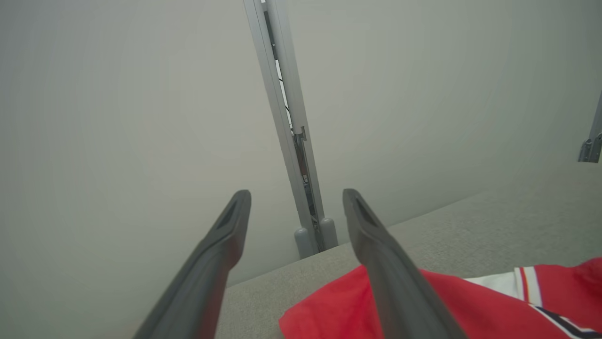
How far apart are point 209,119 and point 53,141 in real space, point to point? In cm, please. 28.6 cm
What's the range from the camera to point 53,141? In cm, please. 40.4 cm
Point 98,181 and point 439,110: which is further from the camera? point 439,110
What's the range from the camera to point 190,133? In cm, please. 45.9 cm
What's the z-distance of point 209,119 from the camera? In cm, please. 45.9 cm
